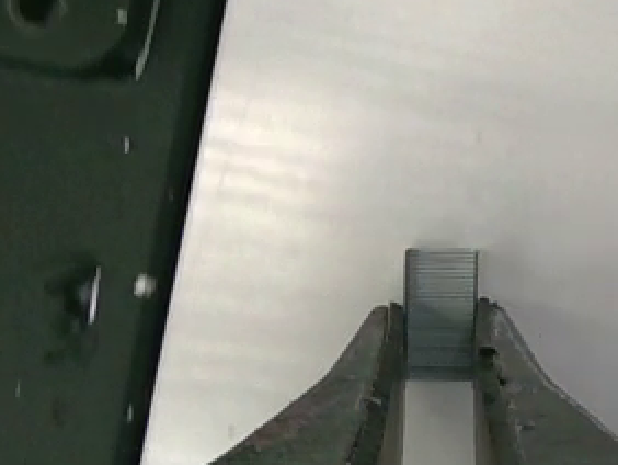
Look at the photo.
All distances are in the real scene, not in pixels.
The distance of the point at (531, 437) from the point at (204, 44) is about 9.7 centimetres.
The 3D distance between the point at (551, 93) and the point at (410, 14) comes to 2.9 centimetres.
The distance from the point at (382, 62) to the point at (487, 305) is 4.7 centimetres.
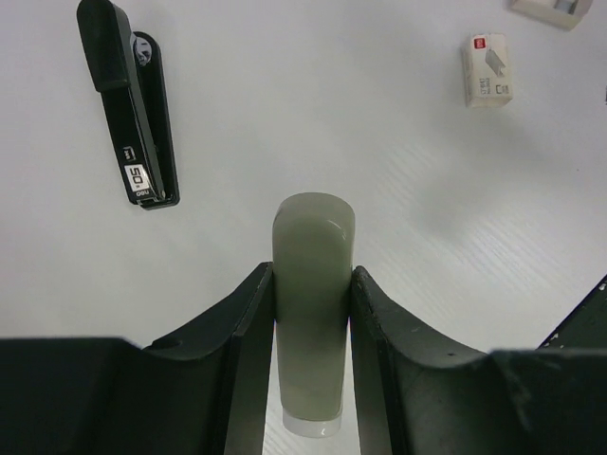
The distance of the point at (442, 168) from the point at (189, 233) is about 21.5 centimetres.
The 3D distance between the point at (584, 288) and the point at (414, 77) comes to 21.9 centimetres.
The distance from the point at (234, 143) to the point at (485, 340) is 25.9 centimetres.
